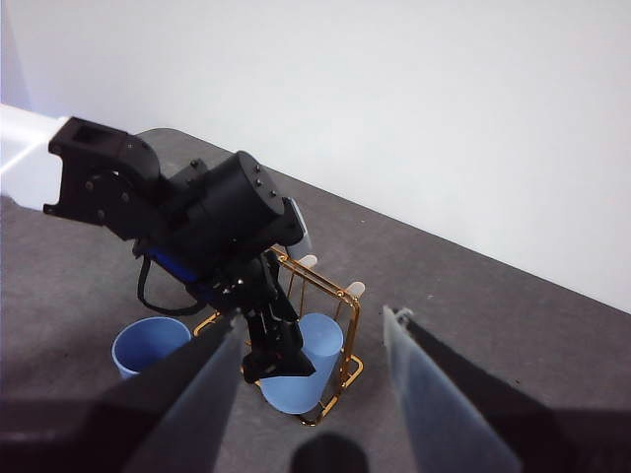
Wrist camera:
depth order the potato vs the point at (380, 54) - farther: not visible
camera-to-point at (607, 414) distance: 2.5 in
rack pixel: (340, 297)
